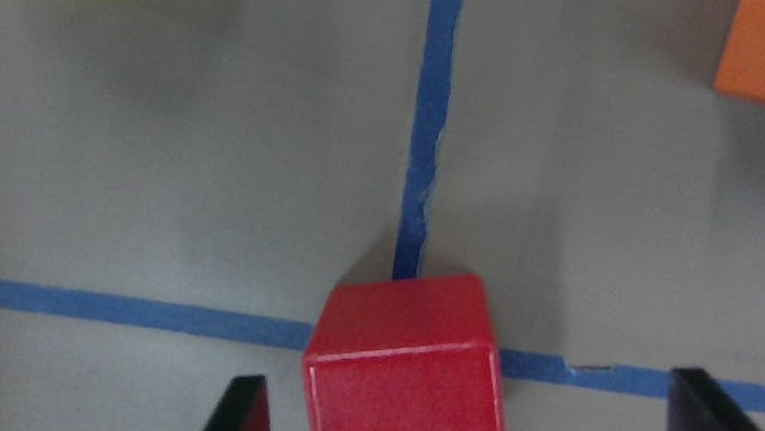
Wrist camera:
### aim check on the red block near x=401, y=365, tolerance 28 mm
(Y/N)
Y

